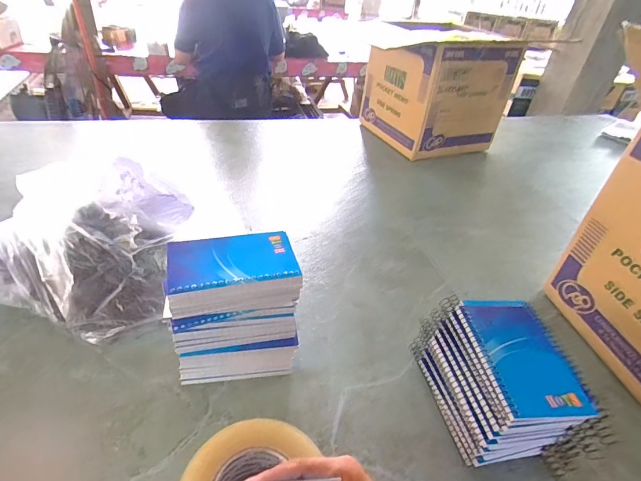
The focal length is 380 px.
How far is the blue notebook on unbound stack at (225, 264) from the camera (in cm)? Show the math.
Opposite edges: (167, 270), (294, 252)
True size ≈ 13.4 cm
Apparent size = √((294 − 167)² + (270 − 252)²) = 128 px
Depth = focal length × true size / apparent size = 380 × 13.4 / 128 = 39.8 cm
